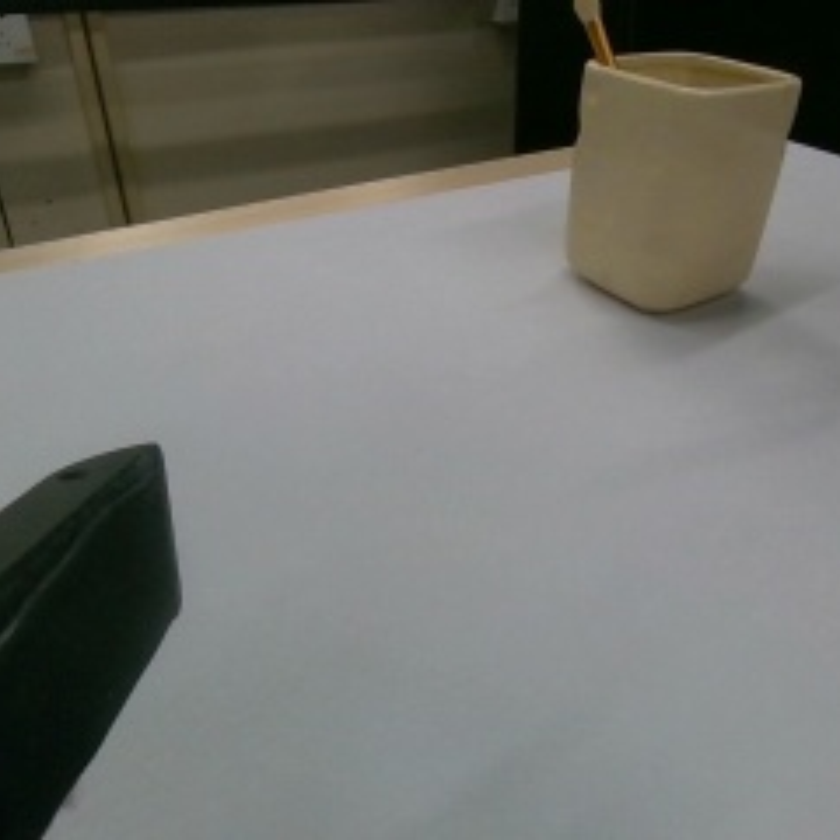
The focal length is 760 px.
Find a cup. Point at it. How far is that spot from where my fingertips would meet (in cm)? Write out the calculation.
Where the fingertips would meet: pixel (524, 470), depth ~ 11.4 cm
Cup: pixel (684, 113), depth ~ 32.9 cm
Forward = object depth - fingertip depth = 32.9 - 11.4 = 21.5 cm
Right of the fingertips ~ 8.8 cm
Down from the fingertips ~ -14.1 cm
Straight-line distance = sqrt(forward**2 + right**2 + down**2) = sqrt(21.5**2 + 8.8**2 + (-14.1)**2) = 27.2 cm
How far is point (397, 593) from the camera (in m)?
0.231
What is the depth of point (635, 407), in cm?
31.9
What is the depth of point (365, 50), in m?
1.577
